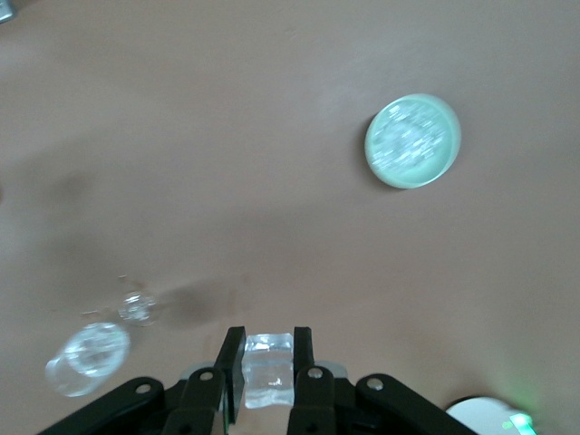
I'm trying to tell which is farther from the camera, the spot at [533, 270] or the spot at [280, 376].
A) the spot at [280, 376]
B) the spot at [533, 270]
B

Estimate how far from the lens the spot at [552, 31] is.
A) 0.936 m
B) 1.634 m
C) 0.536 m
C

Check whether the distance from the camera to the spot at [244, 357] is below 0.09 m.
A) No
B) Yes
A

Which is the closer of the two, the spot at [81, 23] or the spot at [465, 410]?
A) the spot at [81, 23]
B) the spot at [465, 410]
A

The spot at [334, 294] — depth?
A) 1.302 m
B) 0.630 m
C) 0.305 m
B

